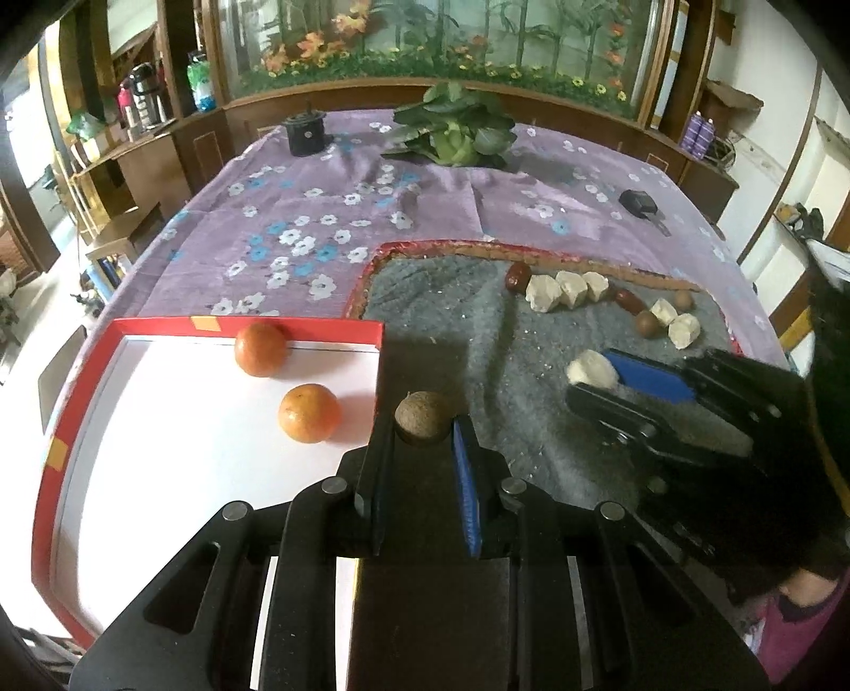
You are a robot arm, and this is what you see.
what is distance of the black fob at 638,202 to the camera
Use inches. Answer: The black fob at 638,202 lies at roughly 14.0 in from the camera.
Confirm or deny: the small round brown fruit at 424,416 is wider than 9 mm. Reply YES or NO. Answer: YES.
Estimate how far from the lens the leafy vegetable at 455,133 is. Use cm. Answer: The depth of the leafy vegetable at 455,133 is 34.8 cm.
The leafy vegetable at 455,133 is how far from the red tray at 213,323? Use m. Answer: The distance of the red tray at 213,323 from the leafy vegetable at 455,133 is about 0.349 m.
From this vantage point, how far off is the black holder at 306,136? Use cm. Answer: From the lens, the black holder at 306,136 is about 39.8 cm away.
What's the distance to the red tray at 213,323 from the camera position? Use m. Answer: The z-distance from the camera to the red tray at 213,323 is 0.199 m.
